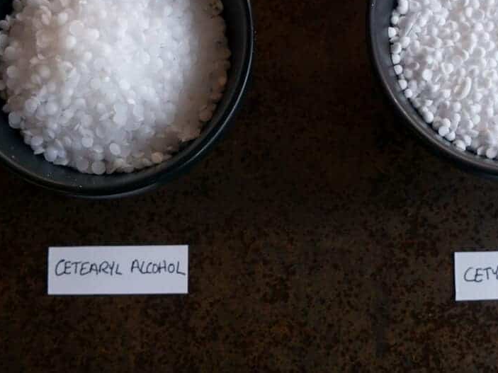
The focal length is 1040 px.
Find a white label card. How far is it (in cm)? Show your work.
Position in the image: (117, 270)
Edges: (48, 270), (185, 270)
Size in pixels = 185 - 48 = 137 px
Real size ≈ 5.7 cm
Depth = focal length × real size / size in pixels = 1040 × 5.7 / 137 = 43.3 cm
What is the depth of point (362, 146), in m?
0.438
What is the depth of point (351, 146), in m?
0.438
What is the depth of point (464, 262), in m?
0.431
